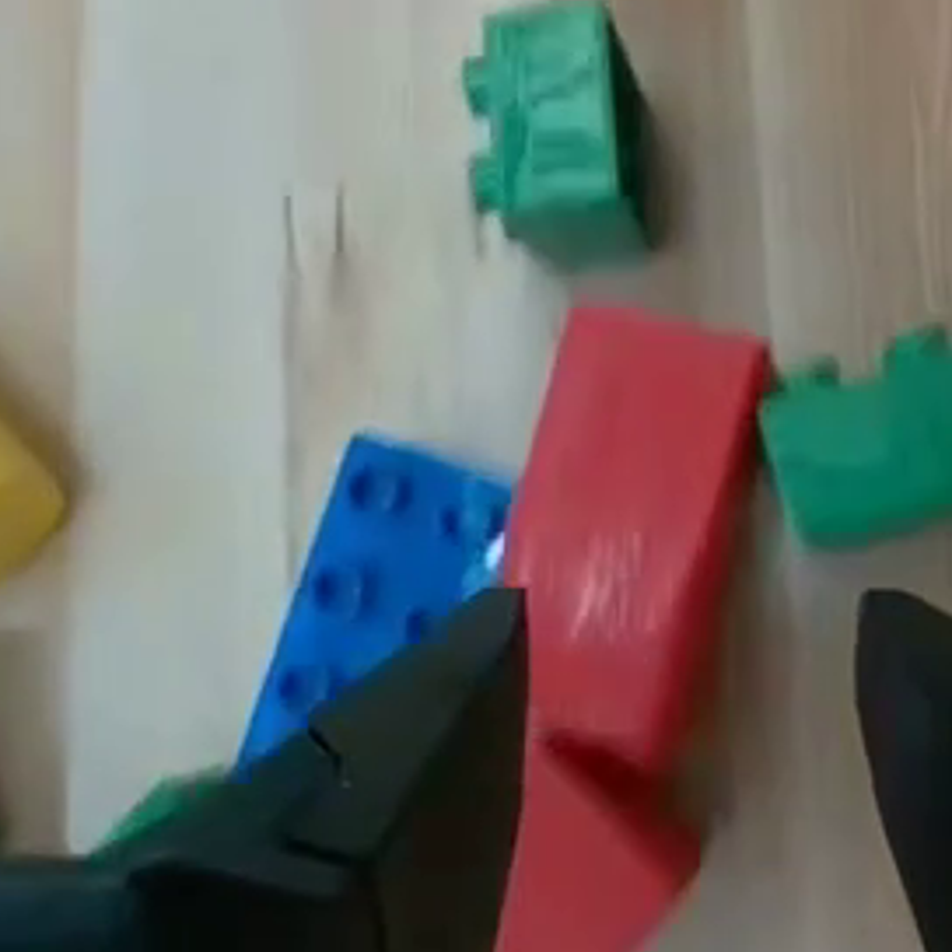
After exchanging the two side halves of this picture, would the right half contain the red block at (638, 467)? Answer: No
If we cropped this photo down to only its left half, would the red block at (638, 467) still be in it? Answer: No
